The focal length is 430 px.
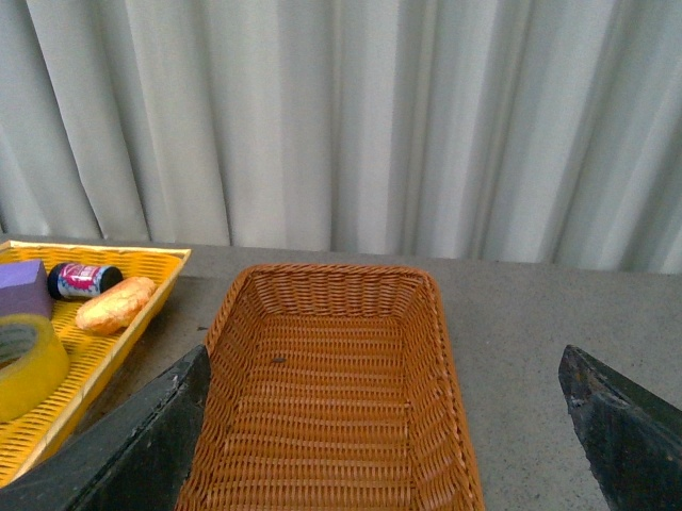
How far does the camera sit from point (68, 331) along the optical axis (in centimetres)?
51.6

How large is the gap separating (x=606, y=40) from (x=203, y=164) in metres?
0.565

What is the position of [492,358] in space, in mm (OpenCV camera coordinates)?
(176, 114, 492)

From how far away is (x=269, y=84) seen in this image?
22.54 inches

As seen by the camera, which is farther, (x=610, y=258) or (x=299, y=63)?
(x=610, y=258)

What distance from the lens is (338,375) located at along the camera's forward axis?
1.467 feet

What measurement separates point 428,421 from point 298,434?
0.117 meters

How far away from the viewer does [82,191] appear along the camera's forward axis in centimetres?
68.6

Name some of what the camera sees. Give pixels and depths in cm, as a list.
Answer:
- pale curtain (374, 128): 60.7 cm

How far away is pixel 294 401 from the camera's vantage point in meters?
0.415

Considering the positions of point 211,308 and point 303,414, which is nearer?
point 303,414

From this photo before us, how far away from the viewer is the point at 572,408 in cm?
9.6

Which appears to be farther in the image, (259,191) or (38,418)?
(259,191)

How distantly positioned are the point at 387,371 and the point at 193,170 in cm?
41.5

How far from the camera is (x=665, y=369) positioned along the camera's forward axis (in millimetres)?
479

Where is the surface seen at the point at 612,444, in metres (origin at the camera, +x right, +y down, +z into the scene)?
(0.053, 0.036, 0.083)

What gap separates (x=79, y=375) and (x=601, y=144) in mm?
747

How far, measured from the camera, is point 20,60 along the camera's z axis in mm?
571
